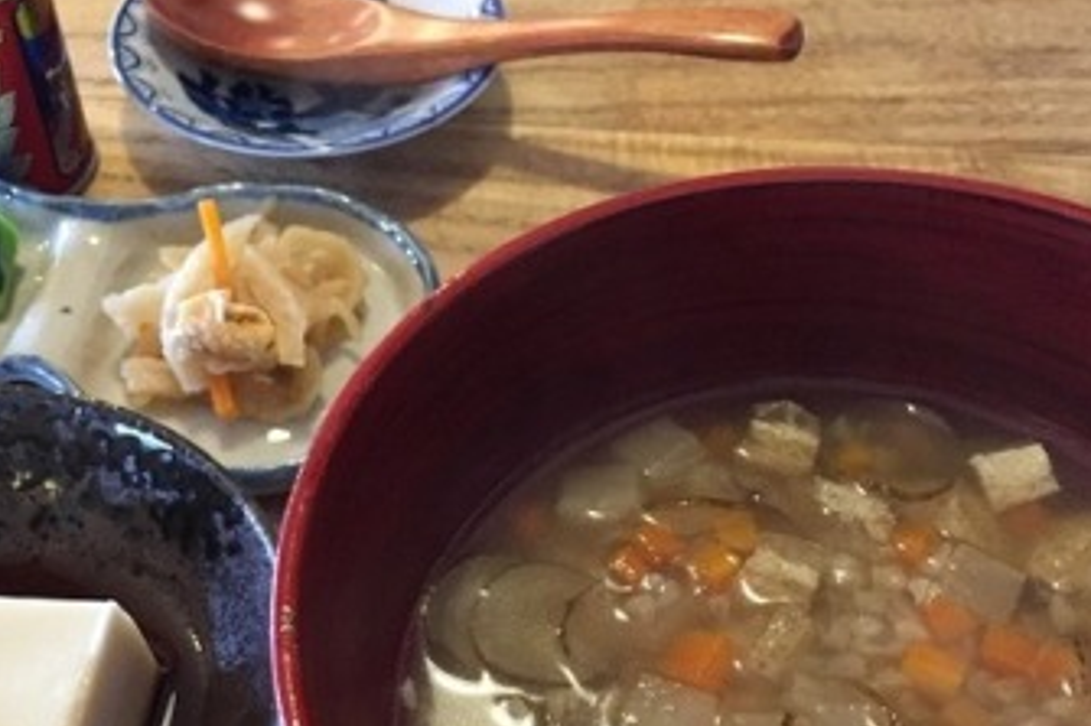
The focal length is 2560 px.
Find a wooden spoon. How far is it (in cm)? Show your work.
Position in the image: (418, 40)
Opposite edges: (151, 14), (802, 40)
Size in the image = √((802 − 151)² + (40 − 14)²) = 652 px
Physical size ≈ 15.0 cm
Depth = focal length × physical size ÷ size in the image = 2560 × 15.0 ÷ 652 = 58.9 cm
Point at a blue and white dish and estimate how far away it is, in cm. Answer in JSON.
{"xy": [73, 301], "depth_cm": 54.9}
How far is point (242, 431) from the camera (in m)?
0.532
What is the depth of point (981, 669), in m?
0.442
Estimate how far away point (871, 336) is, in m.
0.466
